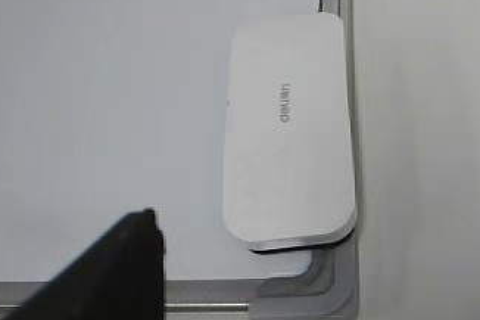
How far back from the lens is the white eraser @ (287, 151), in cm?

Estimated at 33 centimeters.

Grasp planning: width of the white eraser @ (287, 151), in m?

Approximately 0.06 meters.

